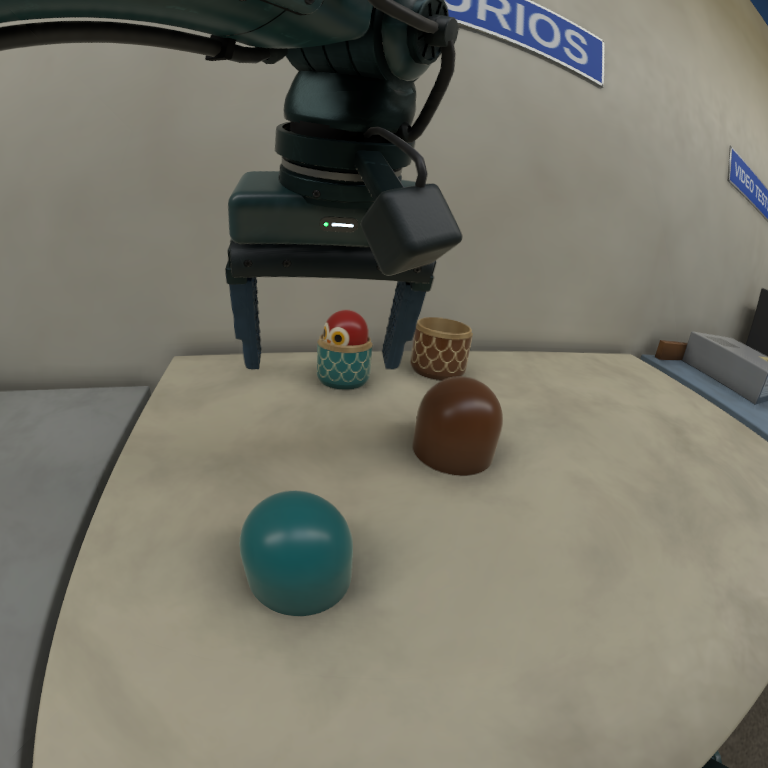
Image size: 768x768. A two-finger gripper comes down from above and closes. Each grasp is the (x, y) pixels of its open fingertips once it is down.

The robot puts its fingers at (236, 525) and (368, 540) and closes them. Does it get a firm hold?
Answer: Yes

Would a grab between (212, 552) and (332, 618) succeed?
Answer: No

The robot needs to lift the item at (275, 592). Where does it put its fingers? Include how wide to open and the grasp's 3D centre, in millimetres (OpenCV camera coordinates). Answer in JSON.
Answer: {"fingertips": [[225, 552], [370, 544]], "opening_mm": 90, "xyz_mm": [-52, 100, 207]}

